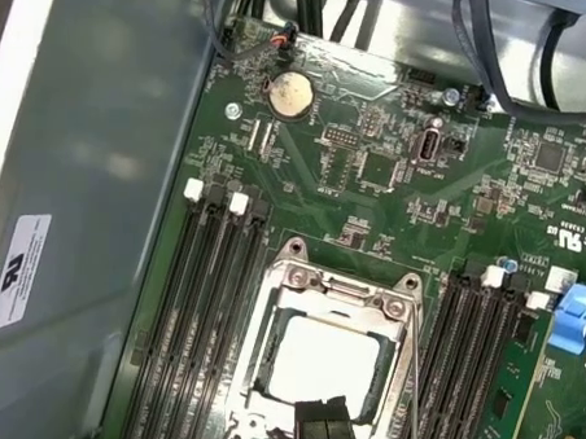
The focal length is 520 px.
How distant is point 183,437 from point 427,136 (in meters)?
0.176

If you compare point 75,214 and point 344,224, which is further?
point 344,224

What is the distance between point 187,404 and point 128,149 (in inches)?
4.89

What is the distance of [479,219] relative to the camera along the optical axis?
0.236m

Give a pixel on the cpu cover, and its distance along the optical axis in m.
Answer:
(309, 284), 0.234 m

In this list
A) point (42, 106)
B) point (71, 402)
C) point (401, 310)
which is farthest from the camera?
point (401, 310)

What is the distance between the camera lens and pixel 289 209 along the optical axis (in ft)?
0.781

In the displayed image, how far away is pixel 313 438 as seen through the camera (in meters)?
0.128

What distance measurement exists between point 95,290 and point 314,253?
3.82 inches

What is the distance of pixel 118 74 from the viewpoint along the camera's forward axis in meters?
0.152

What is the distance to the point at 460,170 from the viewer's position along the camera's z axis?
237 millimetres

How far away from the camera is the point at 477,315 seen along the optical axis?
23.4 cm

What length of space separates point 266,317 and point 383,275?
0.187 feet

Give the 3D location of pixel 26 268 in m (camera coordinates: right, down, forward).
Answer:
(-0.069, 0.013, 0.133)

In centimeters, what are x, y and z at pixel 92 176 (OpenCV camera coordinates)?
(-6.1, -1.3, 15.6)

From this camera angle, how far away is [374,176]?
0.779 feet

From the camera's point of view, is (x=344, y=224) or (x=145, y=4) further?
(x=344, y=224)

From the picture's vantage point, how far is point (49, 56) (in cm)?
11.4
